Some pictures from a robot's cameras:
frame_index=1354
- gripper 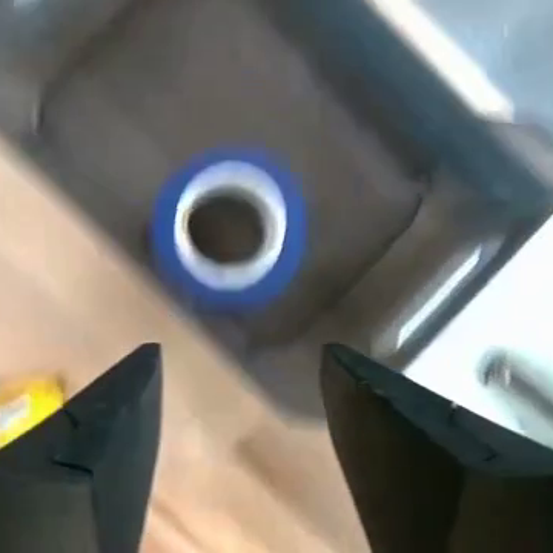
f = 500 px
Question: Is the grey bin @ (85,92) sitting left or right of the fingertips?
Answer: Left

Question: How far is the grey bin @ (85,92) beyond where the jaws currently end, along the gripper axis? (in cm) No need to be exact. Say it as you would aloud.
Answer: Fifteen centimetres

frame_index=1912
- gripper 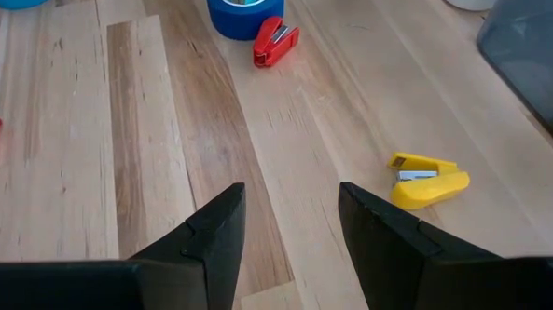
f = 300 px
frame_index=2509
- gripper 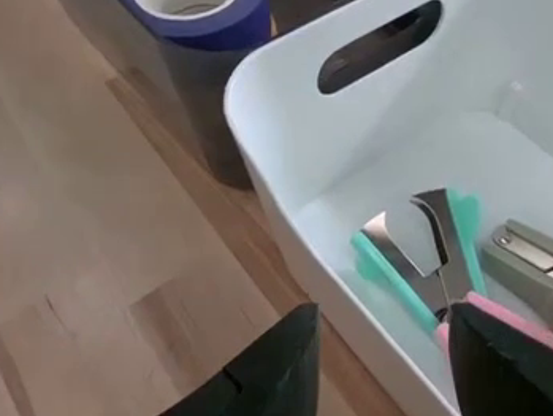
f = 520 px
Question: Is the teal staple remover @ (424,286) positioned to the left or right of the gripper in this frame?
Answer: Right

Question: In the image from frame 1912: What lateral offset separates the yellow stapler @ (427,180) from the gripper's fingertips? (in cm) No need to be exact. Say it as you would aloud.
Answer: Right: seven centimetres

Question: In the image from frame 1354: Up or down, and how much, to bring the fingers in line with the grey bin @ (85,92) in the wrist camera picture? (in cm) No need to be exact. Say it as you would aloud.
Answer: Up: five centimetres

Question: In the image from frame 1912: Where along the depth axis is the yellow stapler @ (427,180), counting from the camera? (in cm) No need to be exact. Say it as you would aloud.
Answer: Sixteen centimetres

